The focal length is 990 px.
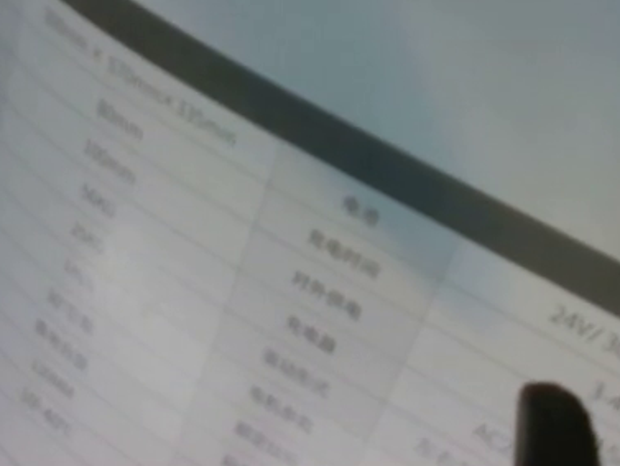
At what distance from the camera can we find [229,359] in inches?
7.37

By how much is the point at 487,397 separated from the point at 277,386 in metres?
0.04

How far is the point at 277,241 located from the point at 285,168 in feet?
0.04

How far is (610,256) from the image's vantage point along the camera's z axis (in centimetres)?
14.7

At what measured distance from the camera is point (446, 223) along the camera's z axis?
6.21 inches

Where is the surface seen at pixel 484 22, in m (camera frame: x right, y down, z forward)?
(0.026, -0.031, 0.146)

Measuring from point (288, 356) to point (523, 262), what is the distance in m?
0.05

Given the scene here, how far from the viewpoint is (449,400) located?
16.7cm

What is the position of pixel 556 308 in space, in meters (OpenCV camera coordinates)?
(0.038, 0.012, 0.154)

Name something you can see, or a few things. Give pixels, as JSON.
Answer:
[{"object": "page", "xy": [267, 106]}]

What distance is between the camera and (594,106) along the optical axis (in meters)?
0.14

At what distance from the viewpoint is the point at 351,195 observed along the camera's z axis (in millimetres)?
164

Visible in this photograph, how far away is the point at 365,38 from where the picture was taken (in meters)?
0.15

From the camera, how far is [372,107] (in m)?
0.16

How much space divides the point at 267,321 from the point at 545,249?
54 millimetres
